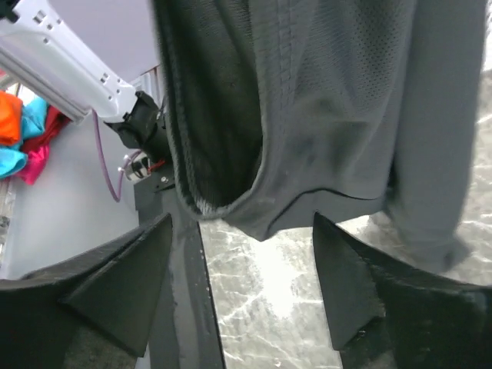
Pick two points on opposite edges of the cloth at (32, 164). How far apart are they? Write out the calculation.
Physical size ≈ 10.7 cm
Endpoints: (23, 180), (45, 145)
Size in pixels = √((45 - 23)² + (180 - 145)²) = 41 px
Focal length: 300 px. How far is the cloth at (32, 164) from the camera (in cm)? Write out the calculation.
Depth = focal length × physical size / size in pixels = 300 × 10.7 / 41 = 78.3 cm
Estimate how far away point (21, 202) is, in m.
0.771
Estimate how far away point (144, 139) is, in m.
0.551
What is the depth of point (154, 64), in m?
0.801
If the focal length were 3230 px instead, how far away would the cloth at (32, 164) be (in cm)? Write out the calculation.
Depth = focal length × physical size / size in pixels = 3230 × 10.7 / 41 = 843.0 cm
